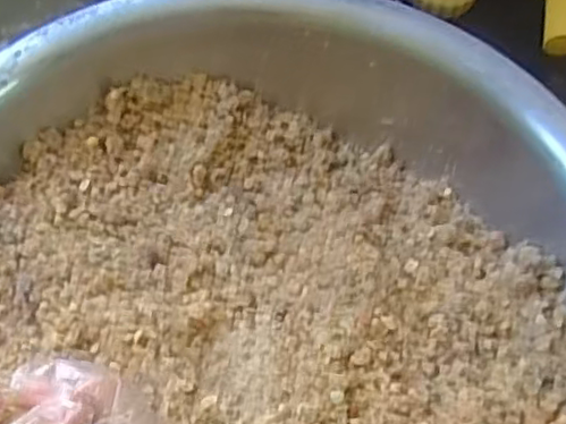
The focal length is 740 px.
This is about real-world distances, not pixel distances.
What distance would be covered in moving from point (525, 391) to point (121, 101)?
403 mm

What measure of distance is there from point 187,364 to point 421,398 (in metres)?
0.17

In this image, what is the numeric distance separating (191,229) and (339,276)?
136 millimetres

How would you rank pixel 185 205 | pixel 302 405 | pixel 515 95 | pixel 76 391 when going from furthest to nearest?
pixel 185 205
pixel 515 95
pixel 302 405
pixel 76 391

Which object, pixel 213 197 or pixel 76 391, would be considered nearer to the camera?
pixel 76 391

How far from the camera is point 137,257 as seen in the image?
589mm

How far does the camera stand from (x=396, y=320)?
1.821 feet

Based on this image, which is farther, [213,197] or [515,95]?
[213,197]

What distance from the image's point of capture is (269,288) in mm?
581

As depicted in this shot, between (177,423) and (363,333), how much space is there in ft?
0.49

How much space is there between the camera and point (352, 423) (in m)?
0.49

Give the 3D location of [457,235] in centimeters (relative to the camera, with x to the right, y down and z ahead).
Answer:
(14.4, 2.0, 61.4)

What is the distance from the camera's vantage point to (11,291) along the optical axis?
1.892ft

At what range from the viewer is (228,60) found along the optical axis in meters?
0.67

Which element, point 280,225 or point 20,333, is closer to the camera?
point 20,333

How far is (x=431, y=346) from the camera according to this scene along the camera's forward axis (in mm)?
549

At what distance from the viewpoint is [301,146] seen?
2.234ft

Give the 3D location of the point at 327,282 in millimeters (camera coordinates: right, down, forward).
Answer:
(35, 56, 579)

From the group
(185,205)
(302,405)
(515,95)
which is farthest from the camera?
(185,205)

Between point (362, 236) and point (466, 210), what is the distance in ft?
0.33

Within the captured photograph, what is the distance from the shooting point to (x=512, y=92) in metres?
0.56

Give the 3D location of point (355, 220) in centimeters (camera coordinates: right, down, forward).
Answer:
(6.1, 0.8, 62.3)

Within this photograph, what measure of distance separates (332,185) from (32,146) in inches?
10.38
